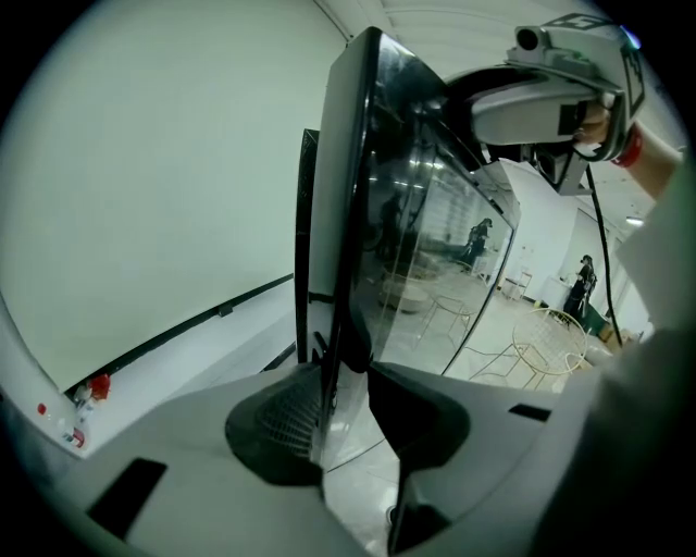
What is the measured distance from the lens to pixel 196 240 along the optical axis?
529 mm

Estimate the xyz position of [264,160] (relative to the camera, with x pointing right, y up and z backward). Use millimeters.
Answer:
(-412, 615, -676)

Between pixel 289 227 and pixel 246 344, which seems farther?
pixel 289 227

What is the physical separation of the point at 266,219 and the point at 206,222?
1.108 ft

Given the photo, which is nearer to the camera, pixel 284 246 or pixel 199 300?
pixel 199 300

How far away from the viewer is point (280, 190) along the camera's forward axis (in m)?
0.840

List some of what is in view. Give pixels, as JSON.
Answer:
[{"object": "fridge door", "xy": [413, 219]}]

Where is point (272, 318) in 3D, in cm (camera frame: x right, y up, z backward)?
(-40.1, -20.3, -84.2)

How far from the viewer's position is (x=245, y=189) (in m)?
0.653

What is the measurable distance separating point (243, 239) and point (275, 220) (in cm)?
23.8

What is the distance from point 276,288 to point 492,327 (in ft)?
8.048

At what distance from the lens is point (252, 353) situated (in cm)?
73.6

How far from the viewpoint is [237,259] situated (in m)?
0.743

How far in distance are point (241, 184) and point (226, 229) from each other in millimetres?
222

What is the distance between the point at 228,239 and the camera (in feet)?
2.194

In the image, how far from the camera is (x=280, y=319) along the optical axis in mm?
851

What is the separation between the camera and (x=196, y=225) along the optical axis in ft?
1.673

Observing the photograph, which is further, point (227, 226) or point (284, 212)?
point (284, 212)
